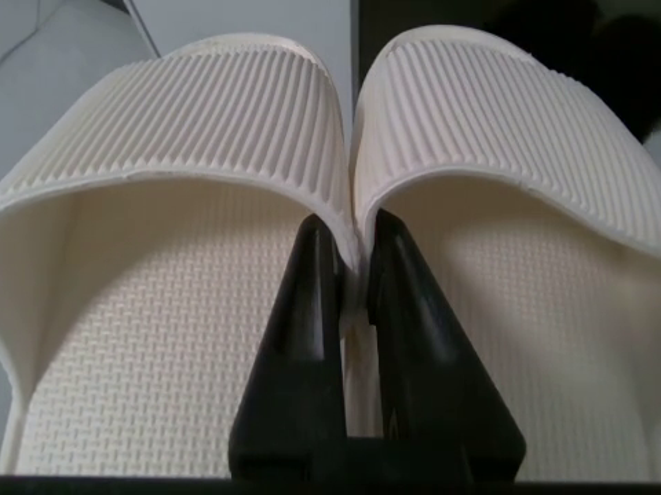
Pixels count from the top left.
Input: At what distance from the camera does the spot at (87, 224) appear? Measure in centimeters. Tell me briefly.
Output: The depth of the spot at (87, 224) is 23.1cm.
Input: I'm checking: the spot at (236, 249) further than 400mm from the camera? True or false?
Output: False.
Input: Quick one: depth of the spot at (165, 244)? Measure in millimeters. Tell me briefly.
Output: Along the camera's viewing axis, the spot at (165, 244) is 243mm out.
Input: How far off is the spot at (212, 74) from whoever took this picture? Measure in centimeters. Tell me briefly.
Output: Measured from the camera, the spot at (212, 74) is 21.3cm away.
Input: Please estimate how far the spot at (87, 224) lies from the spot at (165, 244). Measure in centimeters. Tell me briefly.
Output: The actual distance between the spot at (87, 224) and the spot at (165, 244) is close to 4.0cm.
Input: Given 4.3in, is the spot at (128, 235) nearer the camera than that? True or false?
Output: False.
